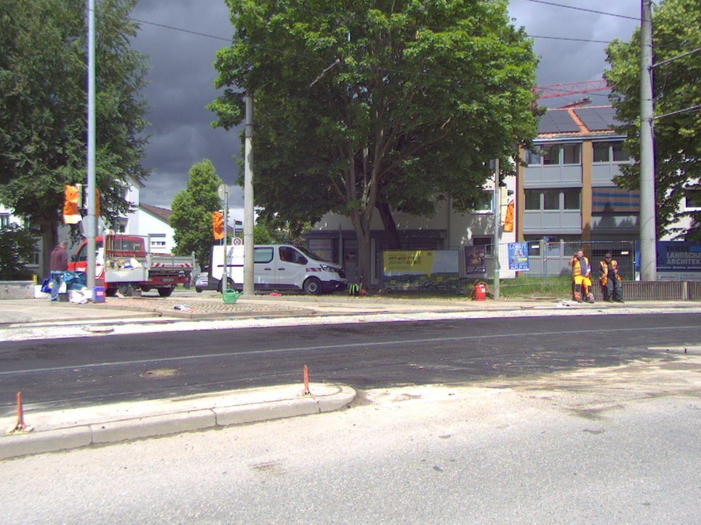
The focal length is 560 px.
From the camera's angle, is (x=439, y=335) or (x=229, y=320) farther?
(x=229, y=320)

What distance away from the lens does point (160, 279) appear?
65.9 ft

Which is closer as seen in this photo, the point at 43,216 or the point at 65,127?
the point at 65,127

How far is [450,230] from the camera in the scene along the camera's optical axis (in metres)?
35.4

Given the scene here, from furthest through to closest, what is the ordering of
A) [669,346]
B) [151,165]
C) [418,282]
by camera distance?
[151,165] → [418,282] → [669,346]

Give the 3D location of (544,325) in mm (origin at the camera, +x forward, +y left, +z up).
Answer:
(11567, -3789, -1191)

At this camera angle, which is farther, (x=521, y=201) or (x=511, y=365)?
(x=521, y=201)

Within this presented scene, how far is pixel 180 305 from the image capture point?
12.4 metres

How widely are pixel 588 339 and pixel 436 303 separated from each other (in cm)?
573

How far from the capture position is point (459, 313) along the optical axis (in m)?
13.5

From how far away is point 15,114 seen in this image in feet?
95.5

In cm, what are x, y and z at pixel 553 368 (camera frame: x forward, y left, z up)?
(754, -258, -130)

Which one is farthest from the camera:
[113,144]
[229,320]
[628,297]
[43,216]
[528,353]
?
[113,144]

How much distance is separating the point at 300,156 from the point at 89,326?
1102 cm

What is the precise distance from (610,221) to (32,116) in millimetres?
32947

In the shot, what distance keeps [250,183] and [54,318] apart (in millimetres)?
9379

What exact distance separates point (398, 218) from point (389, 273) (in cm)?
1009

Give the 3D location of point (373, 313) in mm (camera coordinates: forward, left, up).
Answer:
(13180, -512, -1139)

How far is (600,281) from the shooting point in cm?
1858

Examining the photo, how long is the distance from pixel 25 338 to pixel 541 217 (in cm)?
3080

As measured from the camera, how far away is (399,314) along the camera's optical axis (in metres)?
13.0

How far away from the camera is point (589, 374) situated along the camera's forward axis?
732 centimetres

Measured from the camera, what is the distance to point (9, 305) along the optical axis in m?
12.9
